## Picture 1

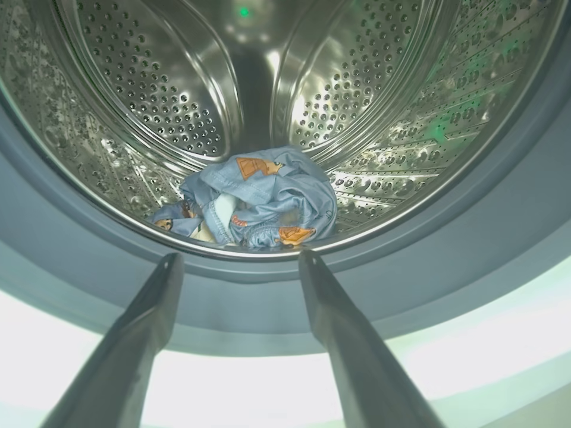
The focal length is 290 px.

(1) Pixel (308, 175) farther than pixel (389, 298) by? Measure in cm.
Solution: It's 8.6cm deeper.
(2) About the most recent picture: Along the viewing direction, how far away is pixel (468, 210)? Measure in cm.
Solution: Looks like 20.1cm.
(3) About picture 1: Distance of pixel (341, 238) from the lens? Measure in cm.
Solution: The depth is 24.3cm.
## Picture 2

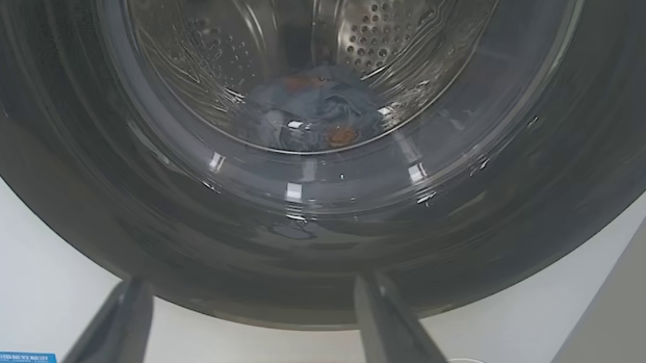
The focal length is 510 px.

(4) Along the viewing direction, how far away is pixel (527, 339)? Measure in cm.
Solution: About 52.6cm from the camera.
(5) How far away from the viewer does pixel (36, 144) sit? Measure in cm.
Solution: Close to 31.6cm.
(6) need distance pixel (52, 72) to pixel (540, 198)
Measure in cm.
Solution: roughly 33.4cm
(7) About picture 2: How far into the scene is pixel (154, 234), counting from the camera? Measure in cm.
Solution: Its depth is about 37.0cm.
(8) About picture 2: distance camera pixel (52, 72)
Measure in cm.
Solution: I'd say 30.2cm.
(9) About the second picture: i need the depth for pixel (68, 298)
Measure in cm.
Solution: It's about 42.1cm away.
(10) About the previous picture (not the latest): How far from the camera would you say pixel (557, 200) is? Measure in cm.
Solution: It's 16.1cm away.
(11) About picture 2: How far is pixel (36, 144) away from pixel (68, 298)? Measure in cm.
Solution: About 16.8cm, straight-line.
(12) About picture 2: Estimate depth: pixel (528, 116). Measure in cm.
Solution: Close to 36.7cm.
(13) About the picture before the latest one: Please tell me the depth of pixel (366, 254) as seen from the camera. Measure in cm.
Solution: I'd estimate 22.7cm.
